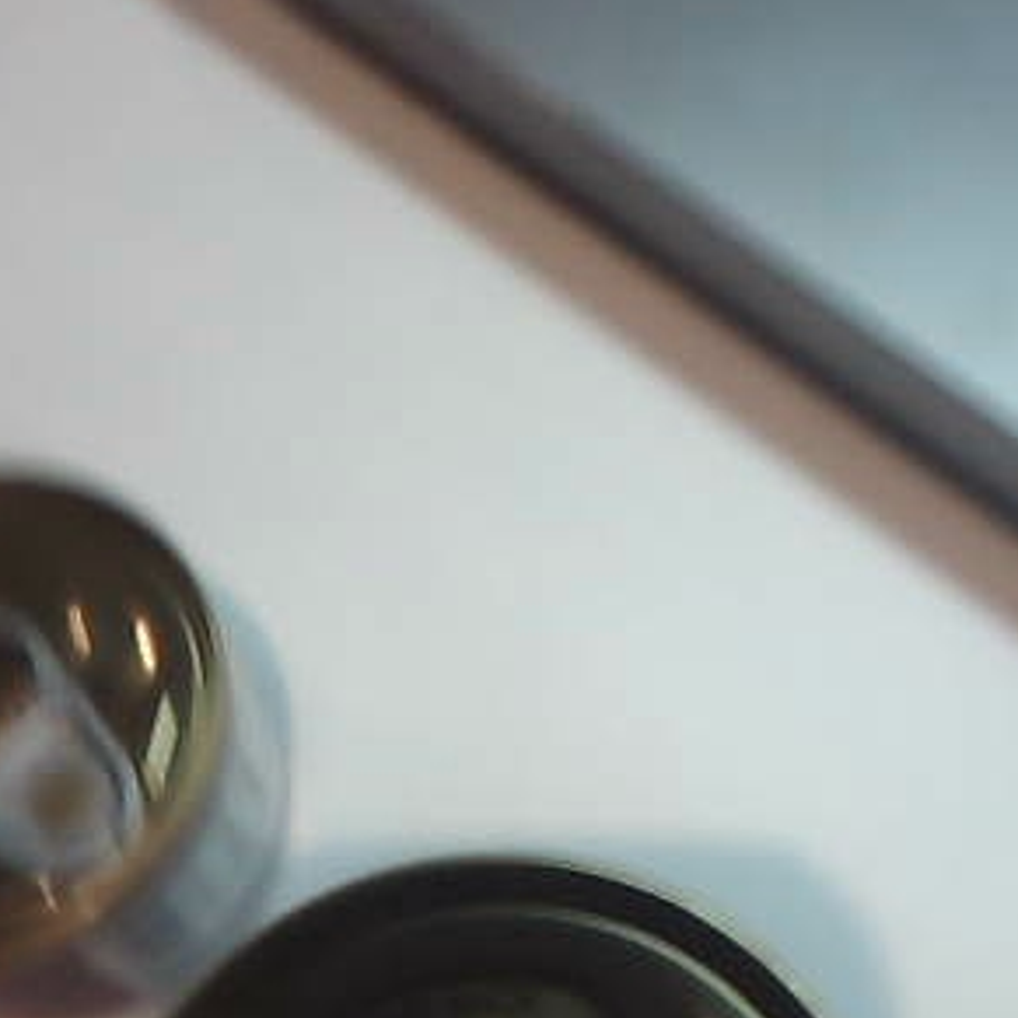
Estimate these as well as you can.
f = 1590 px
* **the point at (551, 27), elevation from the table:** 2.2 cm
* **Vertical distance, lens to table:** 19.3 cm
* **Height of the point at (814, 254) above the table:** 2.2 cm
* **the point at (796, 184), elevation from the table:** 2.2 cm
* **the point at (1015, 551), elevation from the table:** 0.0 cm
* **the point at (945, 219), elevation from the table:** 2.2 cm
